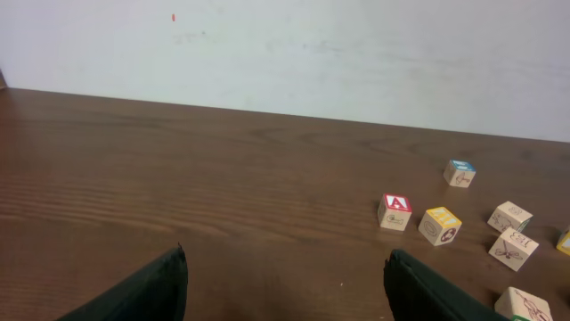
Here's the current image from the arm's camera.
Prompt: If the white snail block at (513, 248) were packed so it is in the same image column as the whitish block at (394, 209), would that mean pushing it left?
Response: yes

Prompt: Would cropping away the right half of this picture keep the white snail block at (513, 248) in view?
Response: no

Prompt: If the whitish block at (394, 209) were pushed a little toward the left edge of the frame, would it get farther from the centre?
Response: no

